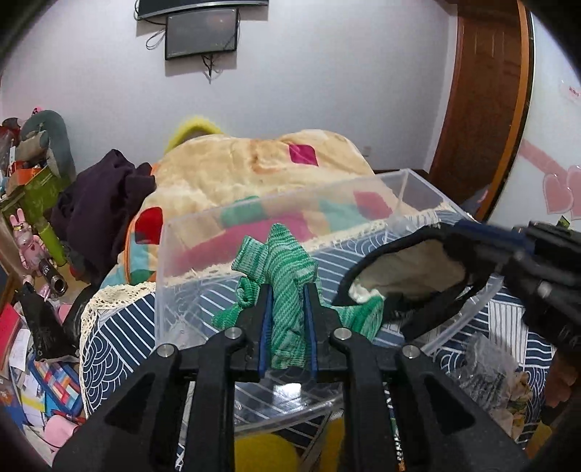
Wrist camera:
How far off is the green knitted cloth near (287, 269) from whoever took this picture? No need to be exact.
Answer: Looks like 117 mm.
camera to the blue-and-white patterned cover near (116, 338) distance pls
No need to be exact.
Answer: 153 mm or so.
Pick the nearer of the beige plush blanket near (254, 163) and the point at (223, 131).
Answer: Looks like the beige plush blanket near (254, 163).
Depth of the point at (200, 165) from the viewer? No need to be exact.
Answer: Maybe 549 mm.
